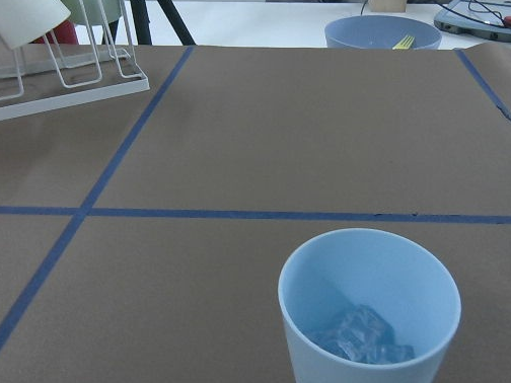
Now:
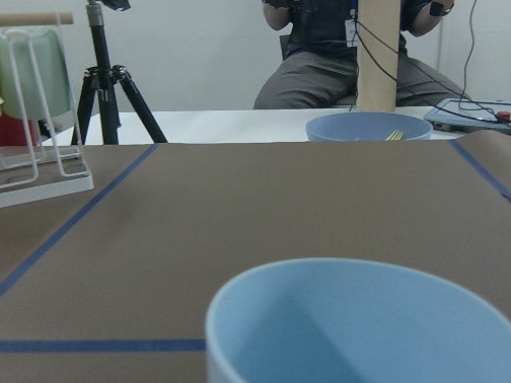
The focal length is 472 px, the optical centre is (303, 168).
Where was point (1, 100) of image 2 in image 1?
[69, 12]
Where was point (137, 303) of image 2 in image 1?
[216, 186]
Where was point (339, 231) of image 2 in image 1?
[363, 134]
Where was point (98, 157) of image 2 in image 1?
[144, 58]
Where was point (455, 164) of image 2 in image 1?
[461, 76]
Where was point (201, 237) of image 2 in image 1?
[252, 136]
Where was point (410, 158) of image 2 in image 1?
[421, 68]
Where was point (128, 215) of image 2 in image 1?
[187, 114]
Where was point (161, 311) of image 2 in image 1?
[236, 192]
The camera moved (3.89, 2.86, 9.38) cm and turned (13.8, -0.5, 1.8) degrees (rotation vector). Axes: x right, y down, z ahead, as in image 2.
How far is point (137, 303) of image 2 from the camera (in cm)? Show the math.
In image 1: (216, 186)
Lens distortion: small
With the camera's turn undone = (216, 186) rotated by (-13.8, 0.5, -1.8) degrees = (219, 306)
Shift in x = 219 - 137 = 82 px
Pixels from centre = 219 - 303 = -84 px
Depth = (focal length × move right - pixels from centre × move ahead) / shift = (472 × 3.89 - (-84) × 9.38) / 82 = (1836.08 - (-787.92)) / 82 = 2624 / 82 = 32.0 cm
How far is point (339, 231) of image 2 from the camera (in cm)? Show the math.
In image 1: (363, 134)
Lens distortion: small
With the camera's turn undone = (363, 134) rotated by (-13.8, 0.5, -1.8) degrees = (369, 247)
Shift in x = 369 - 339 = 30 px
Pixels from centre = 369 - 303 = 66 px
Depth = (focal length × move right - pixels from centre × move ahead) / shift = (472 × 3.89 - 66 × 9.38) / 30 = (1836.08 - 619.08) / 30 = 1217 / 30 = 40.6 cm
